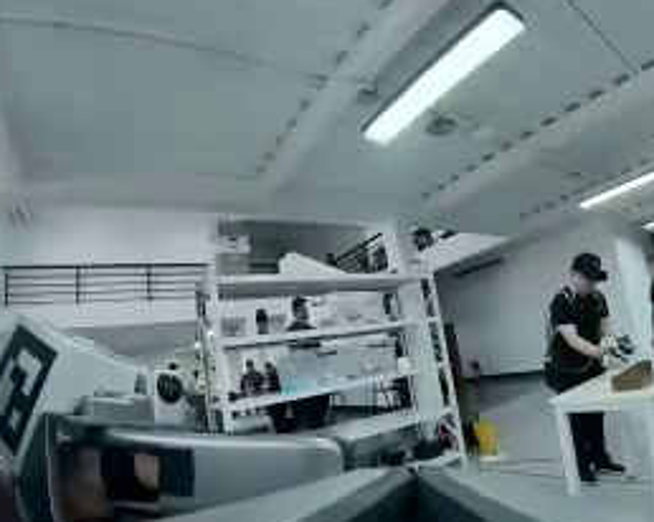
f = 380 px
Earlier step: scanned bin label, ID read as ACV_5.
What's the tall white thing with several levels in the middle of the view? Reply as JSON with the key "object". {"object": "shelving unit"}
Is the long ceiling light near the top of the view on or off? on
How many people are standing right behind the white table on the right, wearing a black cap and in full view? one
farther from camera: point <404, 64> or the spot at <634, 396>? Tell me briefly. My answer is point <404, 64>.
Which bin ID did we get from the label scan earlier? ACV_5
